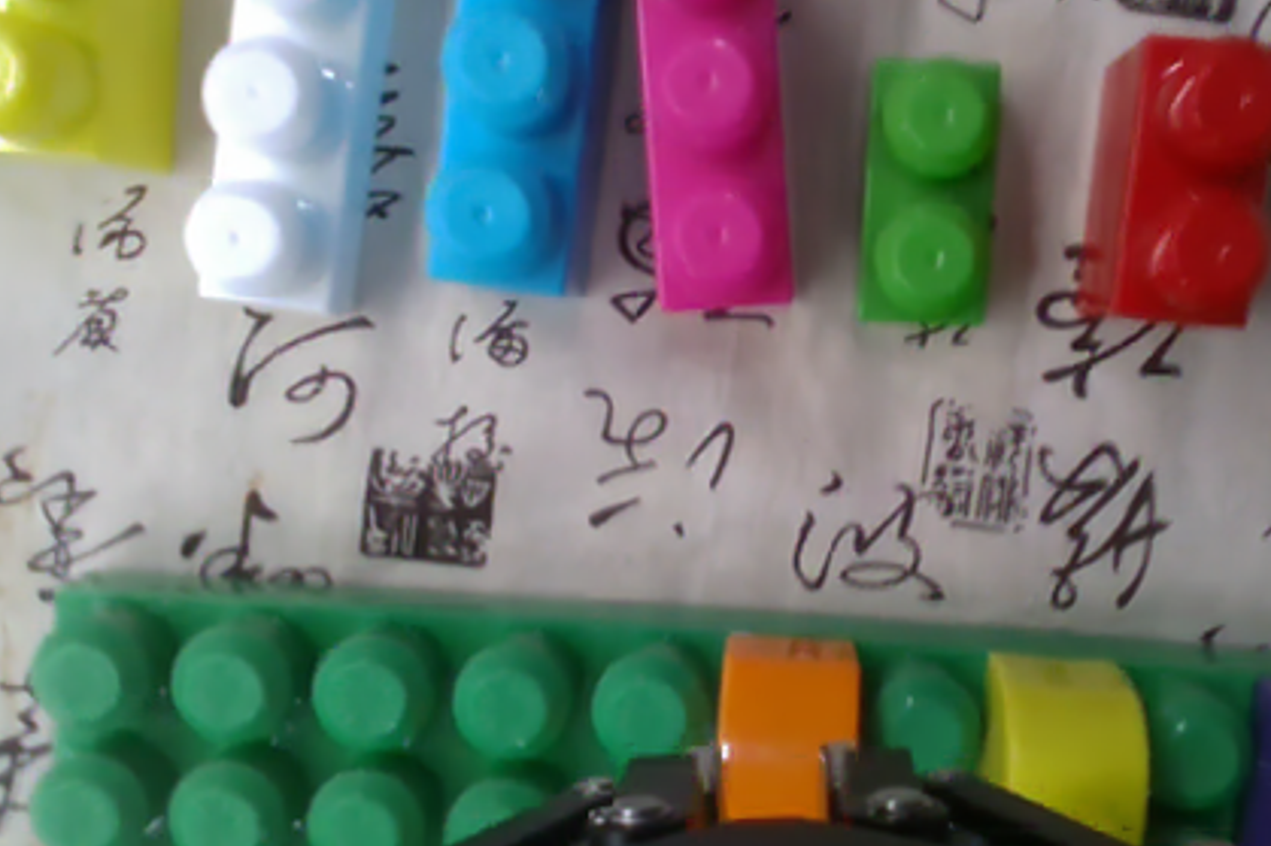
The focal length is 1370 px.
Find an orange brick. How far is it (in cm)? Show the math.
Pixel: (793, 680)
Edge pixels: (720, 727), (856, 727)
Span in the image = 856 − 720 = 136 px
Physical span ≈ 3.0 cm
Distance = focal length × physical span / span in the image = 1370 × 3.0 / 136 = 30.2 cm
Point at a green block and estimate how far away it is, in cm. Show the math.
Pixel: (935, 98)
Edge pixels: (920, 323), (938, 63)
Span in the image = √((938 − 920)² + (323 − 63)²) = 261 px
Physical span ≈ 5.8 cm
Distance = focal length × physical span / span in the image = 1370 × 5.8 / 261 = 30.4 cm
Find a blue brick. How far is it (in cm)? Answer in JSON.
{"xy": [529, 40], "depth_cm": 28.2}
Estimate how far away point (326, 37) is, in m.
0.316
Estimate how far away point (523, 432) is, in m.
0.344
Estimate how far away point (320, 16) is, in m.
0.313
